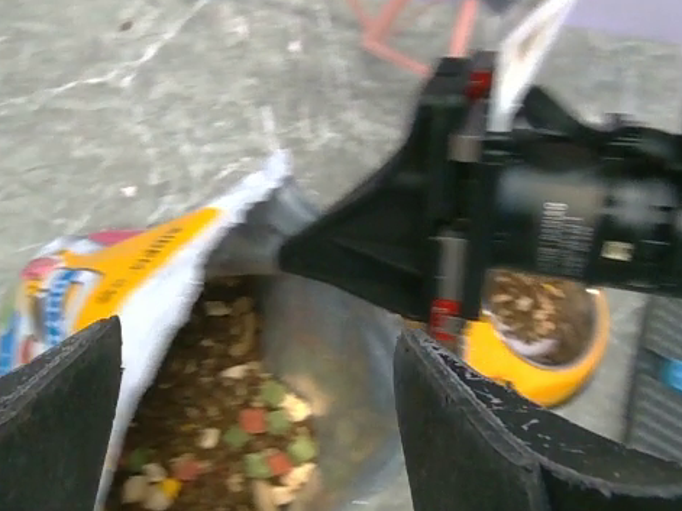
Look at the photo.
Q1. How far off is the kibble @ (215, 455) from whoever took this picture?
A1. 36.8 centimetres

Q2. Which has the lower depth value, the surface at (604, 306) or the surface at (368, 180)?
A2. The surface at (368, 180)

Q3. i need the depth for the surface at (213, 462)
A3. 36.7 centimetres

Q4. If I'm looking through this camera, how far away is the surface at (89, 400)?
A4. 12.0 centimetres

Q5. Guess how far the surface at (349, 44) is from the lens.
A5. 71.2 centimetres

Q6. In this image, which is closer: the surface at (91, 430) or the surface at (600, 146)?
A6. The surface at (91, 430)

